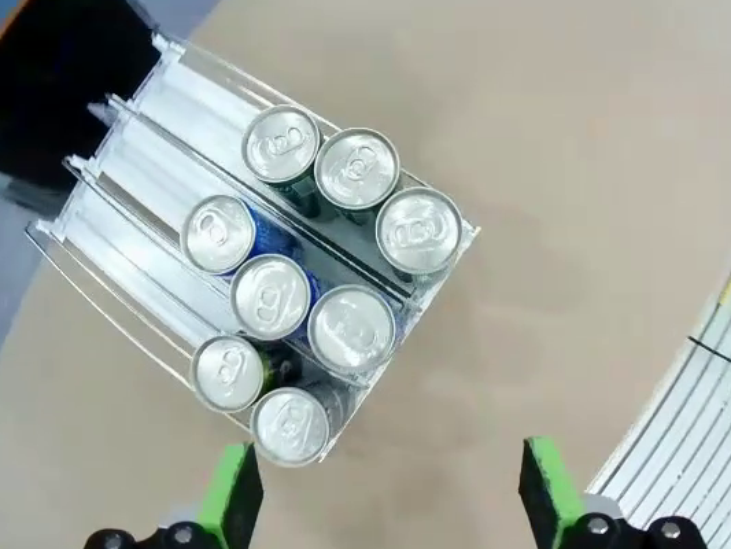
[request] Which lies at the greater depth: point (258, 151) or point (155, 203)?
(A) point (155, 203)
(B) point (258, 151)
[reply] A
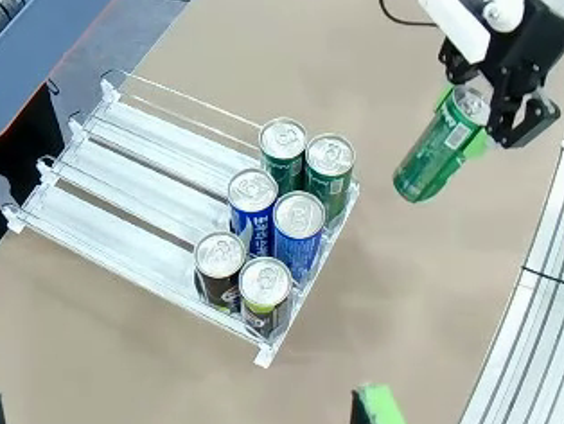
[request] Which lies at the greater depth: point (166, 403) or point (528, 378)?
(A) point (528, 378)
(B) point (166, 403)
[reply] A
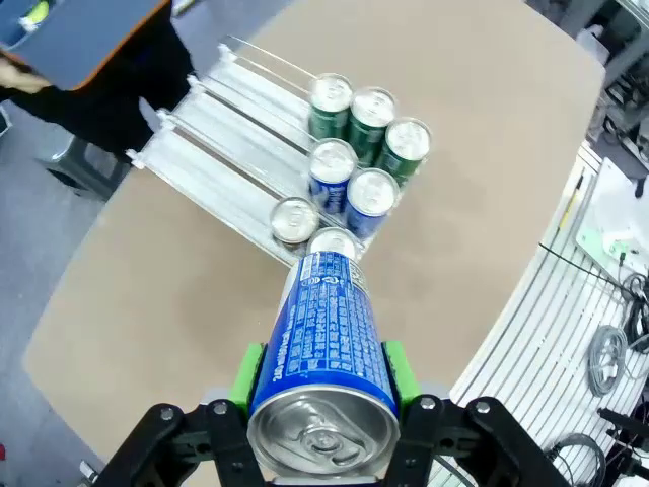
[request] Which lies at the greater depth: point (533, 272) or point (23, 383)?
(A) point (533, 272)
(B) point (23, 383)
[reply] B
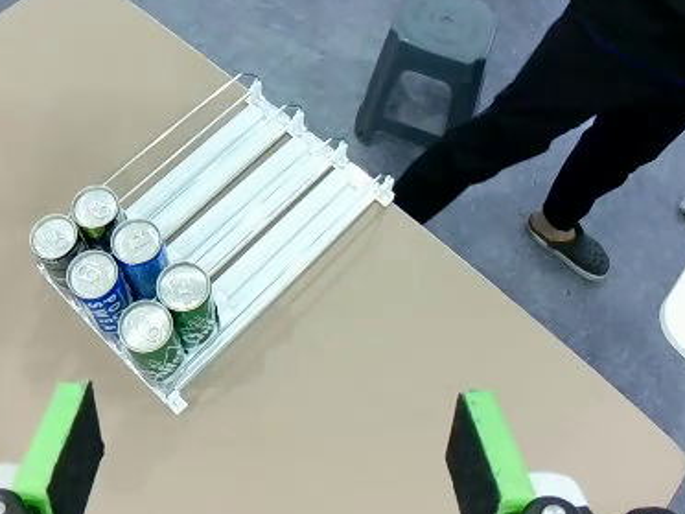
[request] Which lies at the greater depth: point (116, 174) or point (557, 74)?
(A) point (557, 74)
(B) point (116, 174)
[reply] A
